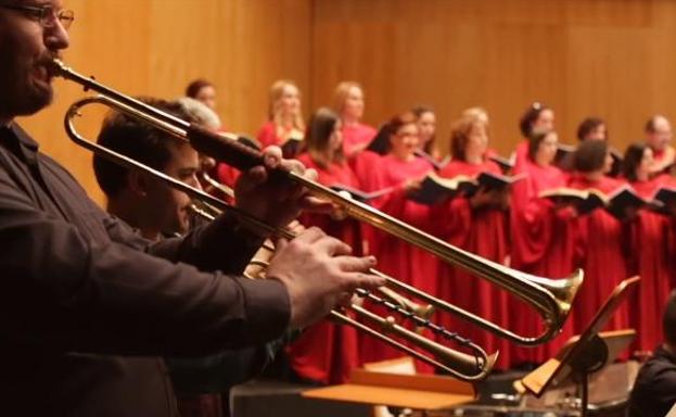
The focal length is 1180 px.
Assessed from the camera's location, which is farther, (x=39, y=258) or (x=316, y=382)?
(x=316, y=382)

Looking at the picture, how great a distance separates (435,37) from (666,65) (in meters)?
2.21

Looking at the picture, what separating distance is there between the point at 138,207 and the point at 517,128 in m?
8.68

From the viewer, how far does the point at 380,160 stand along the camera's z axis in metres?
7.11

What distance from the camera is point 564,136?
11.0 meters

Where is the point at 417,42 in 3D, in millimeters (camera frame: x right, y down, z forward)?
(751, -1569, 11148)

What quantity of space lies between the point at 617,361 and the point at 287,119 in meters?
2.48

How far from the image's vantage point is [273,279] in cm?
160

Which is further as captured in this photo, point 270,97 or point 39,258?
point 270,97

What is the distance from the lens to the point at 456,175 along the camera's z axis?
714 cm

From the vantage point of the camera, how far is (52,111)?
587 centimetres

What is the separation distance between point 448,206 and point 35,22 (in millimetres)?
5290

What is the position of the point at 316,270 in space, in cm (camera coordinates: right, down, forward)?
(-3, 9, 162)

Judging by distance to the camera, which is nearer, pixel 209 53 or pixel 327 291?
pixel 327 291

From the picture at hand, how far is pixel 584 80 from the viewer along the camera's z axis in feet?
36.7

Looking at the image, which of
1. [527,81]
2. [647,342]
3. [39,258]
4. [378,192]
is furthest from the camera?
[527,81]

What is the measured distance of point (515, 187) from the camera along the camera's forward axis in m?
7.38

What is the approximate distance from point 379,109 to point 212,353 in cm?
954

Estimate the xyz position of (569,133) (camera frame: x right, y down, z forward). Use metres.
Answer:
(2.17, -0.71, 11.04)

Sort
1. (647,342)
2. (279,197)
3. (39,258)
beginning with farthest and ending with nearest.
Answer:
(647,342)
(279,197)
(39,258)

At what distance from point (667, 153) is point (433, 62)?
119 inches

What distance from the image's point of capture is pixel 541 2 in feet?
36.8

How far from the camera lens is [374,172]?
698 cm
